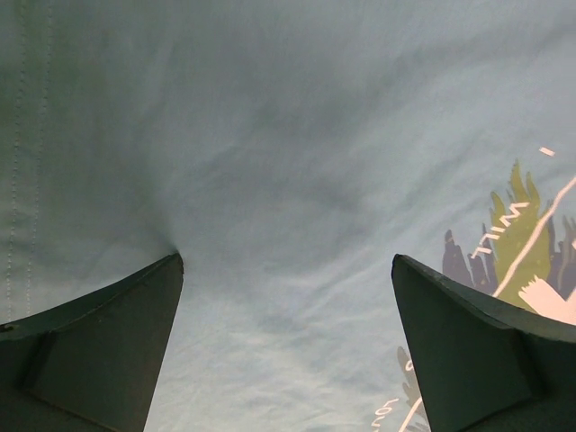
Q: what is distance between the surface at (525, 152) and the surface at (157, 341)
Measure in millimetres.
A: Approximately 191 millimetres
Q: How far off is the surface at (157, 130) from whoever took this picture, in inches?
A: Approximately 4.9 inches
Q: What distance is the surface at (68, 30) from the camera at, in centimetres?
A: Approximately 10.4 centimetres
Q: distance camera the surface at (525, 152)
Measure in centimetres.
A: Approximately 17.6 centimetres
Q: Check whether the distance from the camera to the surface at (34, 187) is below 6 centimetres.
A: No
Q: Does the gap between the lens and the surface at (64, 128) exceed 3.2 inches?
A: Yes
